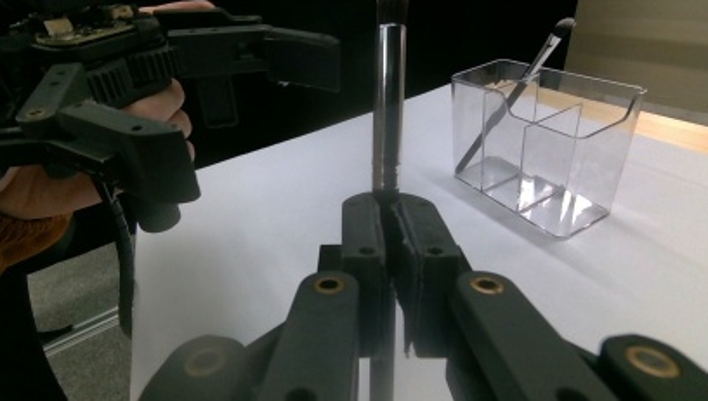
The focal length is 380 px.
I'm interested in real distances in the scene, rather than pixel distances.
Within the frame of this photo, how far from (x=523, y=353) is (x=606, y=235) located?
0.915 ft

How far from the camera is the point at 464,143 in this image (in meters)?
0.337

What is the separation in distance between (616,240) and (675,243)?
0.035 meters

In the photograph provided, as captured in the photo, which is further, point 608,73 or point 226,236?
point 608,73

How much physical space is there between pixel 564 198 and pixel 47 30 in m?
0.297

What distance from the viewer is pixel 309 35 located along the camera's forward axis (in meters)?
0.172

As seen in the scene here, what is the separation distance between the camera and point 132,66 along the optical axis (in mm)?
156

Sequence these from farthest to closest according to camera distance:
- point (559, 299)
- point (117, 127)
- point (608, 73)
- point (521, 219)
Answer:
point (608, 73)
point (521, 219)
point (559, 299)
point (117, 127)

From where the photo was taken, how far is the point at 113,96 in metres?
0.144

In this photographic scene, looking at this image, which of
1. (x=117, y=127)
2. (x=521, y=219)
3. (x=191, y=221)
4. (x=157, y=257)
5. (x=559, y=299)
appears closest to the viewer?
(x=117, y=127)

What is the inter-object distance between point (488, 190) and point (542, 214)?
0.183ft

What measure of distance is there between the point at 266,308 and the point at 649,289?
25.2 cm

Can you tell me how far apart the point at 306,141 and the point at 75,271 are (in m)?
1.628

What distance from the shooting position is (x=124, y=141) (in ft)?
0.308

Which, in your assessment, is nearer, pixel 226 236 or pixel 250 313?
pixel 250 313

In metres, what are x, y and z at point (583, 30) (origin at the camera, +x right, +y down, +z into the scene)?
(0.868, -0.643, 1.424)

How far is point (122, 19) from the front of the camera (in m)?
0.164

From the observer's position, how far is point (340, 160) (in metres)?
0.443

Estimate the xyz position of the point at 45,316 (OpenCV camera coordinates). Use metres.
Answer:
(-1.162, 0.439, 1.402)

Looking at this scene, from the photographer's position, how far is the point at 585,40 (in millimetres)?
1433

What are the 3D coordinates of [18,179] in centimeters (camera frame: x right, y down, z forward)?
(-16.2, -1.0, 17.9)

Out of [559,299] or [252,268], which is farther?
[252,268]

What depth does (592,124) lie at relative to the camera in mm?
275
